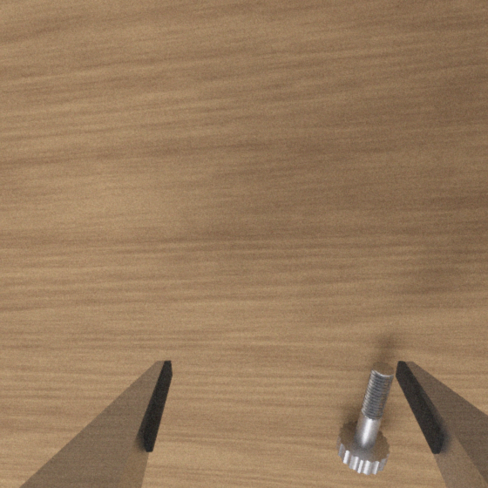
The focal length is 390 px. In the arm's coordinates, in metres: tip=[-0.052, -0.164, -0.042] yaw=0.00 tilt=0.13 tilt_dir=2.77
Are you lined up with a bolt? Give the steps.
Bolt: pixel (363, 438)
Where the gripper would land: (286, 324)
Offset right in the image ≈ 0.030 m
Offset up in the image ≈ -0.038 m
Image right, in the arm's axes = (cos(yaw), sin(yaw)) = (cos(0.00), sin(0.00)) = (1.000, 0.000)
Image up, in the arm's axes = (-sin(yaw), cos(yaw)) = (0.000, 1.000)
Move = offset right · image right + offset up · image up = 0.030 · (1.000, 0.000) + (-0.038) · (0.000, 1.000) = (0.030, -0.038) m
New position = tip + move = (-0.052, -0.164) + (0.030, -0.038) = (-0.022, -0.202) m
Distance to move = √(0.030² + (-0.038)²) = 0.048 m
Lined up (within 0.02 m)? 0.048 ≥ 0.02, so no
